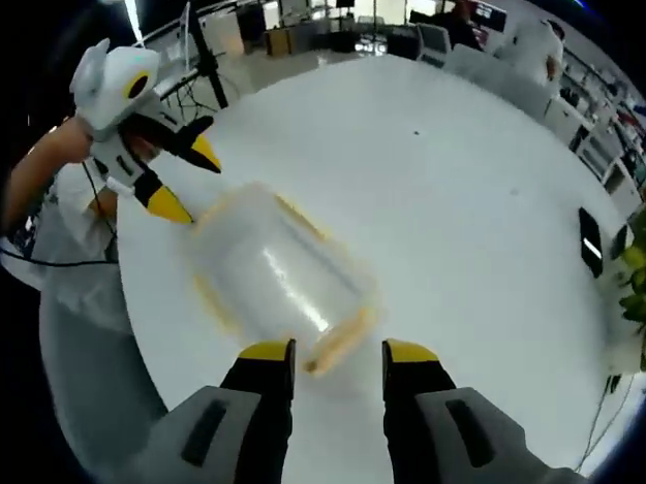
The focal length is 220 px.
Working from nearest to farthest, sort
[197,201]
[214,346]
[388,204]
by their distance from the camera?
[214,346], [388,204], [197,201]

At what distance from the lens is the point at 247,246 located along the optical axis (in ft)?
0.854

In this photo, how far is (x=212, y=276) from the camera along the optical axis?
0.805ft

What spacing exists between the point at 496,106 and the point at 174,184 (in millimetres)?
897

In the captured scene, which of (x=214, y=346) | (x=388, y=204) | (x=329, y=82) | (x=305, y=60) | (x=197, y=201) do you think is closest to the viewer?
(x=214, y=346)

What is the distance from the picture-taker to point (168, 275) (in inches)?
10.01

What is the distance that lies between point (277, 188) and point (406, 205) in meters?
0.178

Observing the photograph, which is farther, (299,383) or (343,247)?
(343,247)

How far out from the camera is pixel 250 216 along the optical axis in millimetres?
283

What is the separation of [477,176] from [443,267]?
185 millimetres

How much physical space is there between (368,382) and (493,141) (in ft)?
1.631

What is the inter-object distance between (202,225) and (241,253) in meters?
0.092

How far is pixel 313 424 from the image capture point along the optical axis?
155 millimetres

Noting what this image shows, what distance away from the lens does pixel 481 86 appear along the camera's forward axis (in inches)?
20.04

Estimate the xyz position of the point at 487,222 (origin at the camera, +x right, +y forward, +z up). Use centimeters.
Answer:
(22.3, 23.7, 2.8)

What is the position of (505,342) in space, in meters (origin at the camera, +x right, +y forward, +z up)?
(0.203, 0.161, -0.113)

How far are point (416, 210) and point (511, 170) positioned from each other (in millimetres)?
253

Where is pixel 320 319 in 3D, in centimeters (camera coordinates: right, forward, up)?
(-0.3, 20.8, -7.7)

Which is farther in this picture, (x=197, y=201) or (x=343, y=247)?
(x=197, y=201)

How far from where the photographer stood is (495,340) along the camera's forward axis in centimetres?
16.6

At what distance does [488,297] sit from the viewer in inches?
7.51

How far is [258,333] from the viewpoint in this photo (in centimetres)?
20.7

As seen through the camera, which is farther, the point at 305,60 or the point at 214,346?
the point at 305,60
